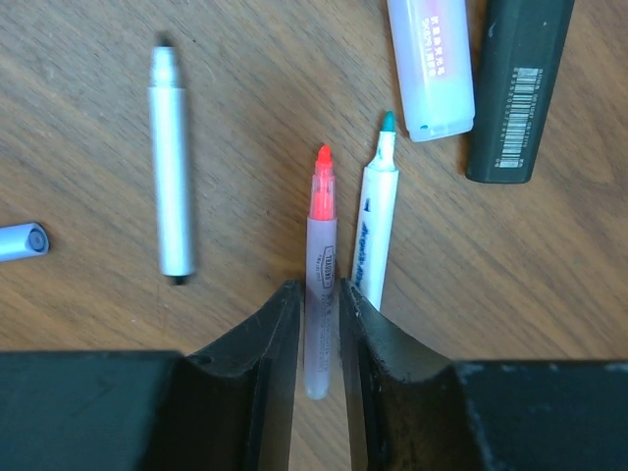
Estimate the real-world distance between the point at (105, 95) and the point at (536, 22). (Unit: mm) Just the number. 142
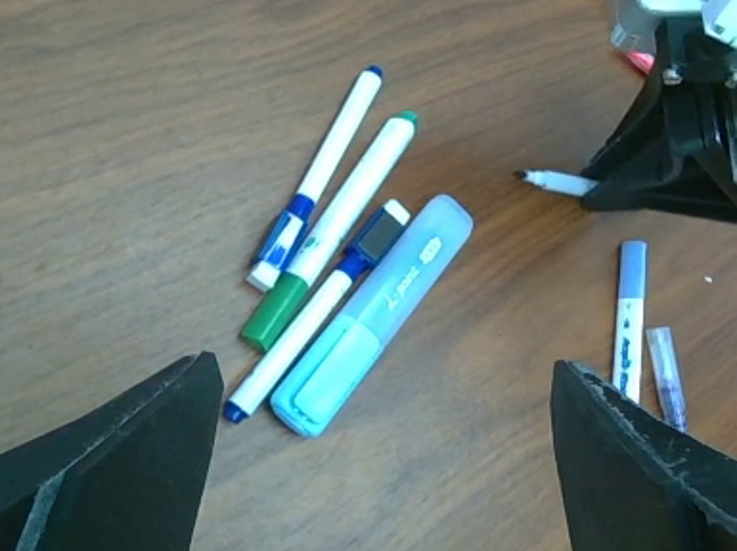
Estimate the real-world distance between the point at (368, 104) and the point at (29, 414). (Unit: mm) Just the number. 177
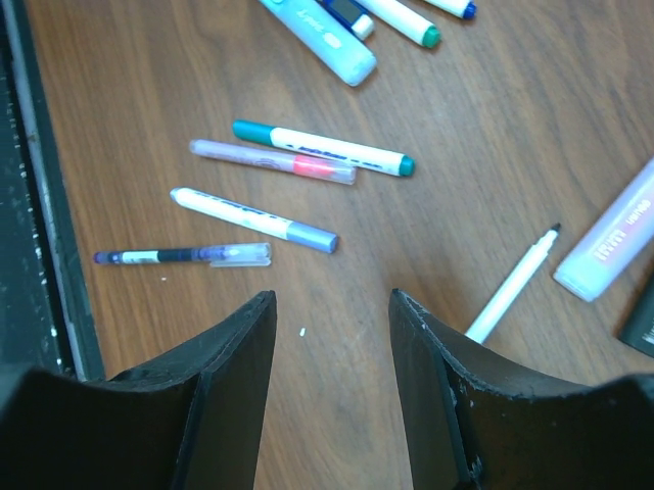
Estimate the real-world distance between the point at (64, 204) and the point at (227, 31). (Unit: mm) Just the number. 190
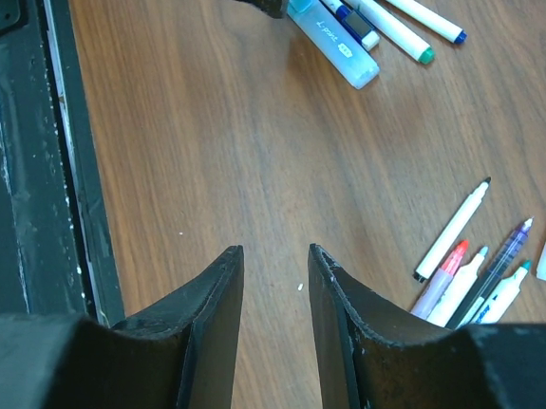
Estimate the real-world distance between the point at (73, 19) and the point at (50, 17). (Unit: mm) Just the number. 33
